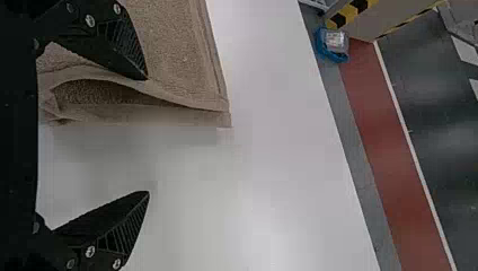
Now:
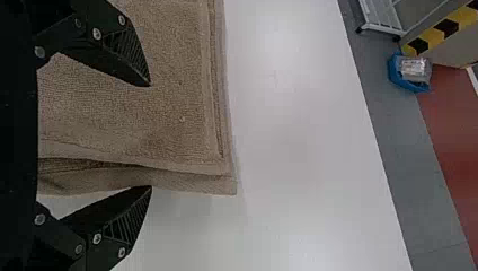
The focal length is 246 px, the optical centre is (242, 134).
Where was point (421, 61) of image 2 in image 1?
[340, 34]
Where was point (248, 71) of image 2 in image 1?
[219, 20]
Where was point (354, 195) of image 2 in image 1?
[310, 126]
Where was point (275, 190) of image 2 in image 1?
[253, 121]
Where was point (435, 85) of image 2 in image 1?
[352, 56]
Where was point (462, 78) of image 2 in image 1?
[370, 51]
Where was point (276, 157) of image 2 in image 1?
[251, 95]
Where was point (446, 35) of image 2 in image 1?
[359, 11]
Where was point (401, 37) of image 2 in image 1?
[325, 12]
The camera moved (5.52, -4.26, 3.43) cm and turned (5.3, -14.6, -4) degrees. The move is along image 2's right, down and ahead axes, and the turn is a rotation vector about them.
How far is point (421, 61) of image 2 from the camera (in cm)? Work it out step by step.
In image 1: (340, 34)
Lens distortion: small
Without the rotation = (340, 34) rotated by (-5.3, 14.6, 4) degrees = (425, 57)
Shift in x = 425 - 421 = 4 px, too small to triangulate
Estimated depth ≈ 167.8 cm
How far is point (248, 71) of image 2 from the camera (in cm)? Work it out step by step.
In image 1: (219, 20)
Lens distortion: small
Without the rotation = (219, 20) rotated by (-5.3, 14.6, 4) degrees = (289, 46)
Shift in x = 289 - 248 = 41 px
Pixels from centre = 289 - 242 = 47 px
Depth = (focal length × move right - pixels from centre × move ahead) / shift = (246 × 5.52 - 47 × 3.43) / 41 = (1357.92 - 161.21) / 41 = 1196.71 / 41 = 29.2 cm
